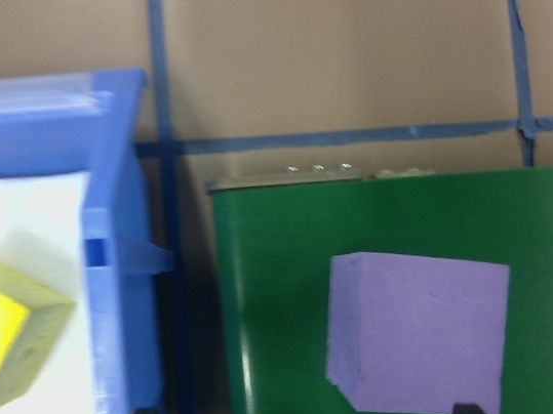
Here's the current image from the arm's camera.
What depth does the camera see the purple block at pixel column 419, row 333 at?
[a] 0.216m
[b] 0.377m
[a] 0.216m

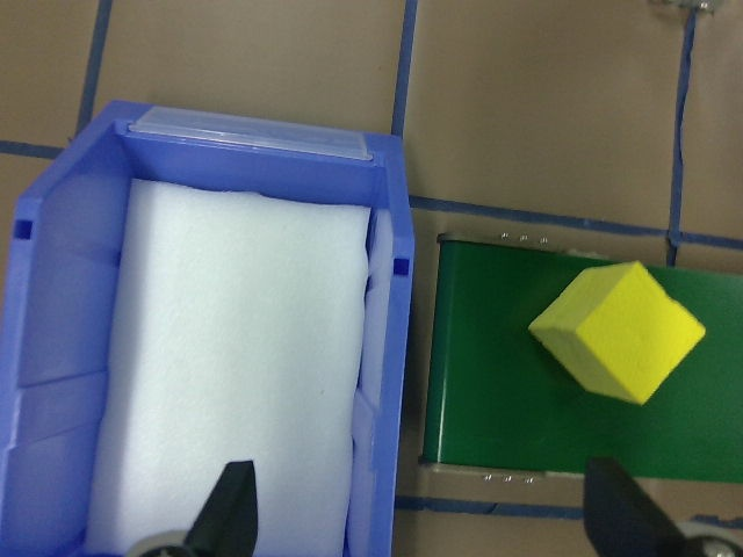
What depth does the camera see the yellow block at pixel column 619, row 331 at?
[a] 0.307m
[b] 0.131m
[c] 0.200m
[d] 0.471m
[a] 0.307m

